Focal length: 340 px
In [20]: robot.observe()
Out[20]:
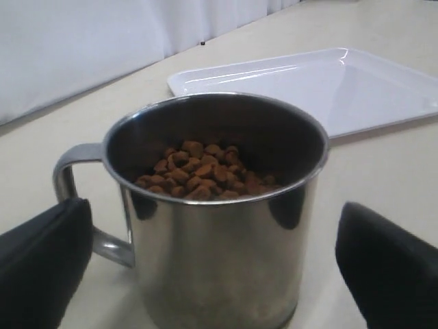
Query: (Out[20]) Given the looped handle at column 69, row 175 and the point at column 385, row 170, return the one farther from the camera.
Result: the point at column 385, row 170
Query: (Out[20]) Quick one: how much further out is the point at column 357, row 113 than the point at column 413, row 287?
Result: roughly 22.6 cm
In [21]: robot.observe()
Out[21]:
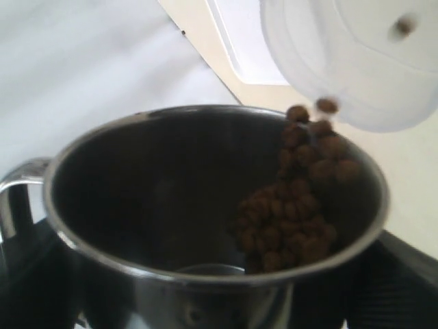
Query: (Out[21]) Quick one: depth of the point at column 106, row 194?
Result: roughly 12.3 cm
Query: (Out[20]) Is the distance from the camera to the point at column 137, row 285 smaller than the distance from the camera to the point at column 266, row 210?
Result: no
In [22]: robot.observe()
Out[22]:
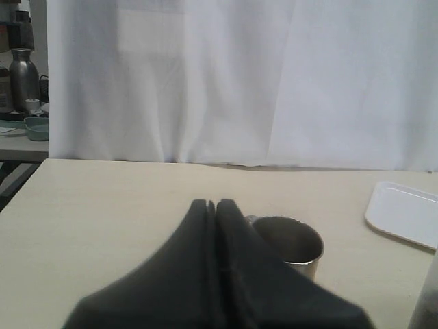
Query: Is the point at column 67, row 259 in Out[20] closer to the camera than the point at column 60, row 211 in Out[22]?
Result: yes
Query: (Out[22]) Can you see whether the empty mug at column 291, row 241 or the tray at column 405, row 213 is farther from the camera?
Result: the tray
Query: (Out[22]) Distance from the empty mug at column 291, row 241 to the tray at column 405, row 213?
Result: roughly 31.2 cm
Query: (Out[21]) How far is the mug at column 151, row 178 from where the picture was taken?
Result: roughly 13.6 cm
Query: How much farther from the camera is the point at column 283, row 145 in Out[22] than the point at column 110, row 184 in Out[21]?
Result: 57.7 cm
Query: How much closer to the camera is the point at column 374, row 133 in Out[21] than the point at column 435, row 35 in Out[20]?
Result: 17.8 cm
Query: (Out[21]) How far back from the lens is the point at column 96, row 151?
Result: roughly 11.8 cm
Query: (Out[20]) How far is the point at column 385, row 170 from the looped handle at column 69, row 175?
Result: roughly 19.9 cm
